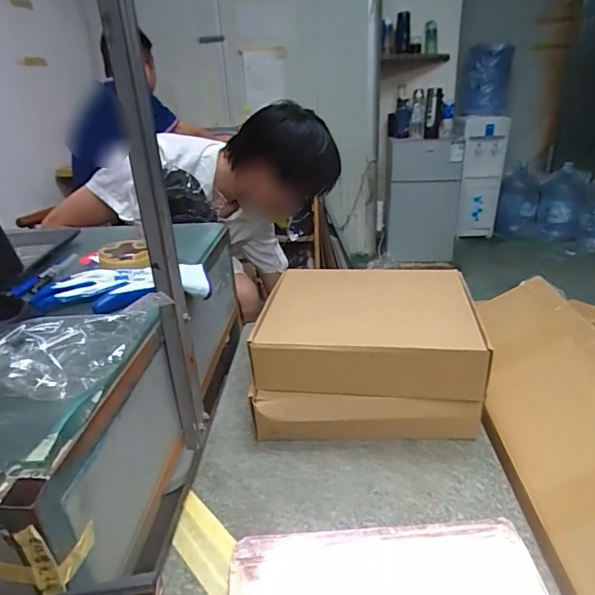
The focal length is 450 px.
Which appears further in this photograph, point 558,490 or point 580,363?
point 580,363

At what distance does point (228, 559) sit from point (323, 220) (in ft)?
5.674

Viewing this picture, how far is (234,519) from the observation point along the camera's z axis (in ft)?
1.805

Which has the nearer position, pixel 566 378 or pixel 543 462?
pixel 543 462

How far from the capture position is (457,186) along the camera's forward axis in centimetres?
232.5

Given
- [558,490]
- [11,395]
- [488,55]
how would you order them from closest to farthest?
1. [11,395]
2. [558,490]
3. [488,55]

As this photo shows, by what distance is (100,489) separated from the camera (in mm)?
494

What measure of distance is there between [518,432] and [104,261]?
0.648m

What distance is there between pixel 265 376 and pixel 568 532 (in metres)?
0.412

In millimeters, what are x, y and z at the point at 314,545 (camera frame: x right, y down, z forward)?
(19, 279, 502)

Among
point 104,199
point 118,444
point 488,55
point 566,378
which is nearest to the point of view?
point 118,444

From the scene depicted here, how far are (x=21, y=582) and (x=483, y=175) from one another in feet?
9.228

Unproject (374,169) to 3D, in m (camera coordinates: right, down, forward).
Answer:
(0.413, -0.692, 2.410)

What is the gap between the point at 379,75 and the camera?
2.187 metres

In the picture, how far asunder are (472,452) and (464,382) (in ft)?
0.356

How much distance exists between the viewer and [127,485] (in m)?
0.502

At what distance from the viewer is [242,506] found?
1.866ft

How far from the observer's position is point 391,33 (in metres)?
2.293

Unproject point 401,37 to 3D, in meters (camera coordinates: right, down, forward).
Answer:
(0.548, -1.369, 2.348)

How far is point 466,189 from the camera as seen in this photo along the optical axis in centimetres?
268.4

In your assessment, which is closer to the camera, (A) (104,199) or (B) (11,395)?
(B) (11,395)

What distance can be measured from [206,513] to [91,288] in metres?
0.314

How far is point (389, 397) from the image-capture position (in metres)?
0.621
